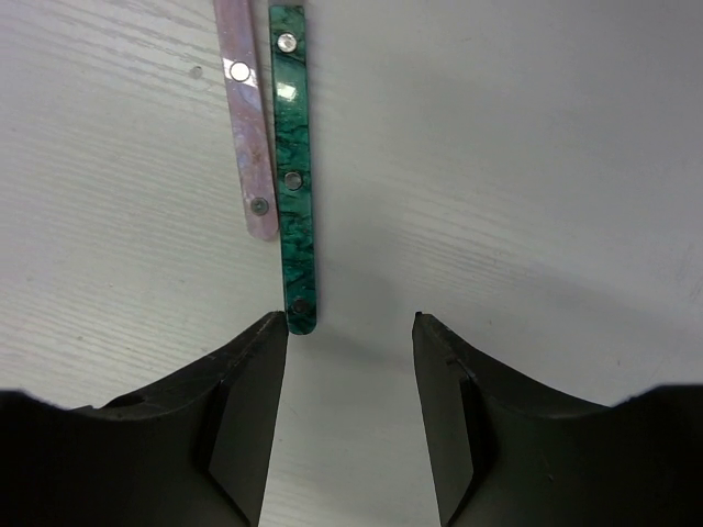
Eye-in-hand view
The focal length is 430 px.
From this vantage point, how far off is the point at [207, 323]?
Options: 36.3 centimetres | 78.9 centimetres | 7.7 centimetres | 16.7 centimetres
16.7 centimetres
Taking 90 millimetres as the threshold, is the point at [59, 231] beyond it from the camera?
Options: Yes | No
Yes
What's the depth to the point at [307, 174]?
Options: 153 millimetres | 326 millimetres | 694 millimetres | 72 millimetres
153 millimetres
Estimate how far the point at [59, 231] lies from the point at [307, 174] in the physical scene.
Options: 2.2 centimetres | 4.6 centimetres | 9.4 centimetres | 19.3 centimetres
9.4 centimetres
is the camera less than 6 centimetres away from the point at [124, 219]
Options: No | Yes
No
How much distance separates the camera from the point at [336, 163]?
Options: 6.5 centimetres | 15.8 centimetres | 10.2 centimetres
15.8 centimetres
